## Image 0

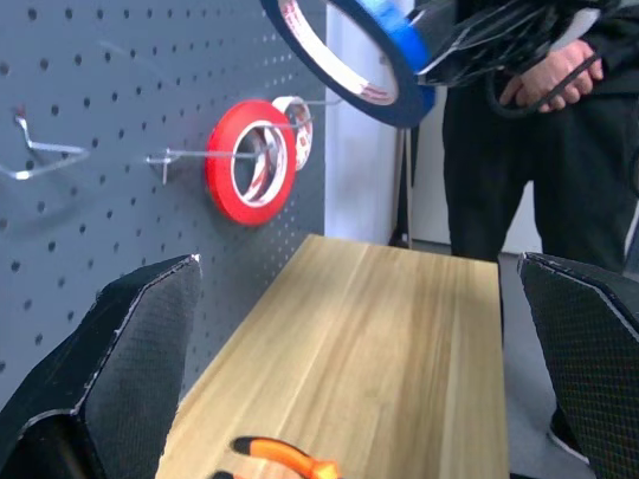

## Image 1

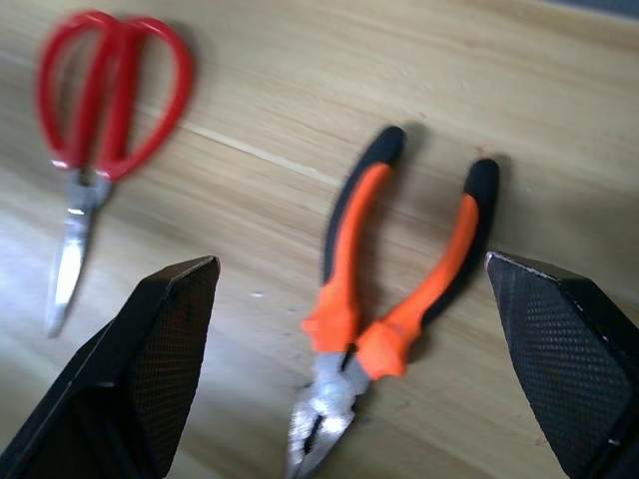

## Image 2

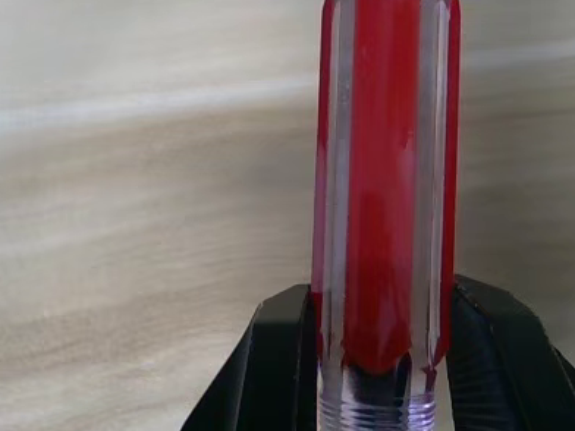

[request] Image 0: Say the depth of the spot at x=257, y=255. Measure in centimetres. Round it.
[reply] The spot at x=257, y=255 sits about 54 cm away.
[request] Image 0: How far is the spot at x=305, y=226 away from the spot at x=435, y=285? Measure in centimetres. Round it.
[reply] That's roughly 21 cm.
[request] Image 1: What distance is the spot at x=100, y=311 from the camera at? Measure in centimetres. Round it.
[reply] About 19 cm from the camera.
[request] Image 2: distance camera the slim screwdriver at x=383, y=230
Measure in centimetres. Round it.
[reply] I'd estimate 9 cm.
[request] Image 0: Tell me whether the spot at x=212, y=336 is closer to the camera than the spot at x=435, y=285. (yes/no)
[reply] yes
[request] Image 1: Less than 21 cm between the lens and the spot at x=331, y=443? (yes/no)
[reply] yes
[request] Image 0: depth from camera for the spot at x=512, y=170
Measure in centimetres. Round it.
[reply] 92 cm, roughly.
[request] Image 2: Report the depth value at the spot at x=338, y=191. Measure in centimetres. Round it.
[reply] I'd estimate 9 cm.
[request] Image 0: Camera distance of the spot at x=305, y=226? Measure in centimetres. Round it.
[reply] Estimated at 69 cm.
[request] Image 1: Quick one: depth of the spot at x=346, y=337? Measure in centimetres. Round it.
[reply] That's 15 cm.
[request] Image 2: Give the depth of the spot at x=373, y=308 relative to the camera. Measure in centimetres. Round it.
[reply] Around 9 cm.
